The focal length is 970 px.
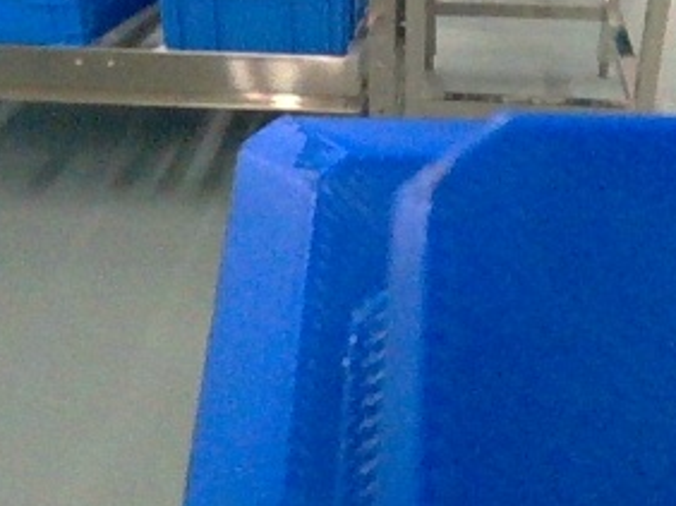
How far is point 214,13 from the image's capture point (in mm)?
1742

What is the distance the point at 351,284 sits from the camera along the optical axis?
0.257 ft

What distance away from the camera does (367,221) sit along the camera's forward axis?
0.260 ft

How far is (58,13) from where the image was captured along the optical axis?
181.3 cm

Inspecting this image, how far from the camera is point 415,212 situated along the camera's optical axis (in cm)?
6.5

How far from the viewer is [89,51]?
5.833 ft

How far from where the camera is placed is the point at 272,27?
5.707ft

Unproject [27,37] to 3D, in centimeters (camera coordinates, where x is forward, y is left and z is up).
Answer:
(184.5, 56.3, 39.9)

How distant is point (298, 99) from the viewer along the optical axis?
1.734 meters

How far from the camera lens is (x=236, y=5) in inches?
68.03
